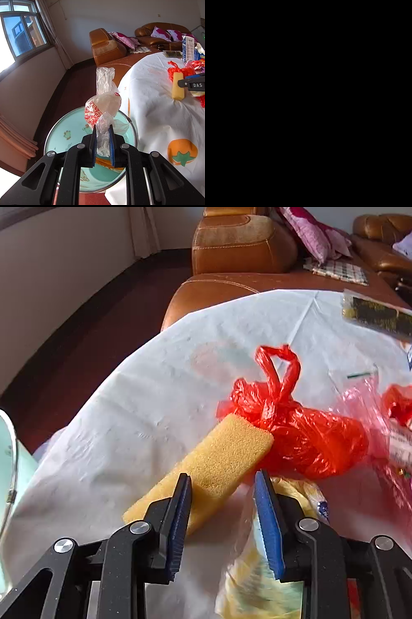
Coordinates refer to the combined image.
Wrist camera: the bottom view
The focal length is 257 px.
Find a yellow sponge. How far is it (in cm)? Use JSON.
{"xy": [211, 467], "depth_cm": 12.5}
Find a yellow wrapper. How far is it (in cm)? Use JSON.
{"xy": [265, 591], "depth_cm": 8.7}
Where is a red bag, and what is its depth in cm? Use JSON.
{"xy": [302, 433], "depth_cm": 12.8}
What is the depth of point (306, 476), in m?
0.128
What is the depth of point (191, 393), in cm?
19.8
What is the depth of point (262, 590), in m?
0.089
